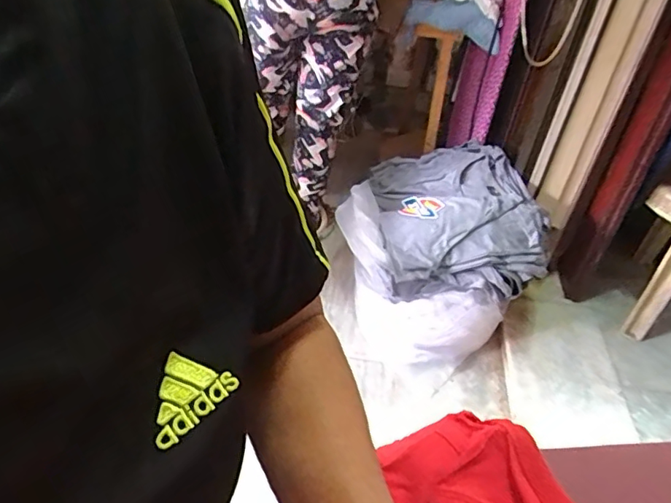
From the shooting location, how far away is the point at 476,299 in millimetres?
1406

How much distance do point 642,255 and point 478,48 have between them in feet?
2.924

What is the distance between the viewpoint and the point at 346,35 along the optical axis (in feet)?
4.663

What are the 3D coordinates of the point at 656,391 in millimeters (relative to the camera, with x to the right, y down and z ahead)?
(889, 388, 1524)

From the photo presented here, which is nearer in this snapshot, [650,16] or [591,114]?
[650,16]

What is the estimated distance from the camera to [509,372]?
1.556 meters

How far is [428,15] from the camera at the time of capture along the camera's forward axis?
1515 millimetres

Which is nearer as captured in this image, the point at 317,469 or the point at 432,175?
the point at 317,469

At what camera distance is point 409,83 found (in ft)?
8.323

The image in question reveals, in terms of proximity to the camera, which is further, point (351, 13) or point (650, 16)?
point (351, 13)

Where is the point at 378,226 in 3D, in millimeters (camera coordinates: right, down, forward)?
(113, -67, 1461)

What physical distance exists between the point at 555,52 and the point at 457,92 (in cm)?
51.7

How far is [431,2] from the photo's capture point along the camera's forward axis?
148.9cm

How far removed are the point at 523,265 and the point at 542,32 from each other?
60.3cm

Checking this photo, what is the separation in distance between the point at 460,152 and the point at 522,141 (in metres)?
0.193

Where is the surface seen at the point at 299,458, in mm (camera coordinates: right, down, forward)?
(-19, 108, 285)

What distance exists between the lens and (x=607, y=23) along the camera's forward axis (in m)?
1.238

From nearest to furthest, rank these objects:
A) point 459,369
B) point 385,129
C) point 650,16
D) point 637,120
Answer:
1. point 650,16
2. point 637,120
3. point 459,369
4. point 385,129

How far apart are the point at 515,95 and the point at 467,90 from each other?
0.251 meters

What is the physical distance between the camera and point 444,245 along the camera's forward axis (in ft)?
4.434

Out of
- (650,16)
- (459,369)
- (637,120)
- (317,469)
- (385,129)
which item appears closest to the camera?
(317,469)

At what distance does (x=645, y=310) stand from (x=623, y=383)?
0.836 ft

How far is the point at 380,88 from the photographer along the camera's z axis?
2.687 metres
